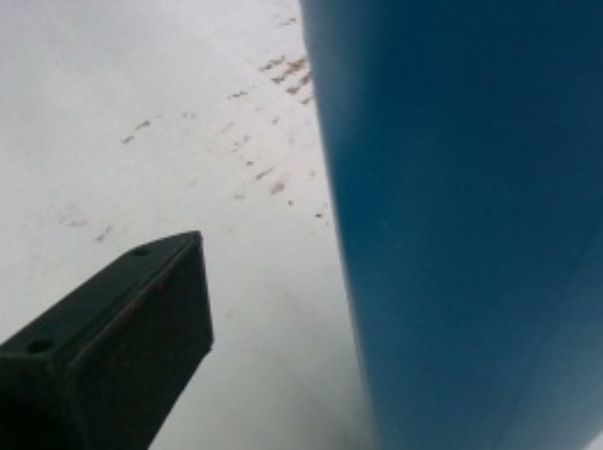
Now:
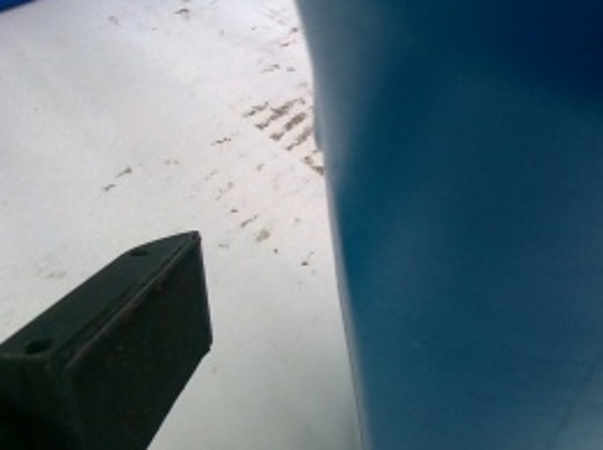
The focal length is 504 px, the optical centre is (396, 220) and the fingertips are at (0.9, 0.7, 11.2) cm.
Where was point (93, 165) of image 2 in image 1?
[113, 118]
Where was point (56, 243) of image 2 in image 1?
[78, 193]
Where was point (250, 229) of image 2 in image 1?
[266, 181]
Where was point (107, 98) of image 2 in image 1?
[125, 52]
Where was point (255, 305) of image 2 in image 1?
[271, 254]
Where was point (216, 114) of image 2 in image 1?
[232, 68]
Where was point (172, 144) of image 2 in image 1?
[189, 97]
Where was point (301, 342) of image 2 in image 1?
[314, 294]
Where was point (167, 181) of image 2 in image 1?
[184, 133]
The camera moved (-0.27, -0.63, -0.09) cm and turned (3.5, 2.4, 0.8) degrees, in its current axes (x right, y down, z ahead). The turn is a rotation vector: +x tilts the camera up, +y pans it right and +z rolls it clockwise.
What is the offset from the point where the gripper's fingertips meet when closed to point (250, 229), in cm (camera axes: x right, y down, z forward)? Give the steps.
In image 1: (266, 181)
Lens distortion: small
Without the rotation = (266, 181) rotated by (-3.5, -2.4, -0.8) degrees = (243, 214)
Disparity in y = 214 - 229 = -15 px
Pixels from centre = 214 - 220 = -6 px
Depth = (focal length * move down - pixels from centre * move ahead) / disparity = (504 * (-0.63) - (-6) * (-0.09)) / (-15) = (-317.52 - 0.54) / (-15) = -318.06 / (-15) = 21.2 cm
Right of the camera = (x - centre x) * depth / focal length = (250 - 396) * 21.2 / 504 = -6.1 cm
Down from the camera = (y - centre y) * depth / focal length = (229 - 220) * 21.2 / 504 = 0.4 cm
Offset = (right, down, depth) - fingertips = (-6.1, 0.4, 21.2) - (0.9, 0.7, 11.2) = (-7.0, -0.3, 10.0) cm
Between the fingers? no
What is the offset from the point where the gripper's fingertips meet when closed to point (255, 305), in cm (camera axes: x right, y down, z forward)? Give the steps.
In image 1: (271, 254)
Lens distortion: small
Without the rotation = (271, 254) rotated by (-3.5, -2.4, -0.8) degrees = (248, 288)
Disparity in y = 288 - 305 = -17 px
Pixels from centre = 288 - 220 = 68 px
Depth = (focal length * move down - pixels from centre * move ahead) / disparity = (504 * (-0.63) - 68 * (-0.09)) / (-17) = (-317.52 - (-6.12)) / (-17) = -311.4 / (-17) = 18.3 cm
Right of the camera = (x - centre x) * depth / focal length = (255 - 396) * 18.3 / 504 = -5.1 cm
Down from the camera = (y - centre y) * depth / focal length = (305 - 220) * 18.3 / 504 = 3.1 cm
Offset = (right, down, depth) - fingertips = (-5.1, 3.1, 18.3) - (0.9, 0.7, 11.2) = (-6.0, 2.4, 7.1) cm
Between the fingers? no
